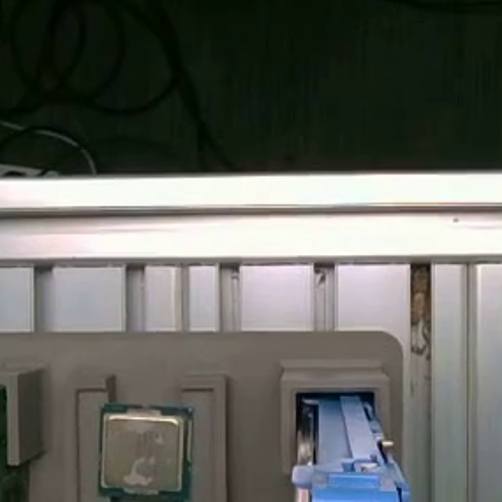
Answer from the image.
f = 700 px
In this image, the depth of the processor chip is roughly 0.274 m.
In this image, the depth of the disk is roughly 0.180 m.
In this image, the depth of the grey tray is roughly 0.283 m.
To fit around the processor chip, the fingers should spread 0.036 m.
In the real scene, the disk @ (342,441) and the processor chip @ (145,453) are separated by 0.120 m, point to point.
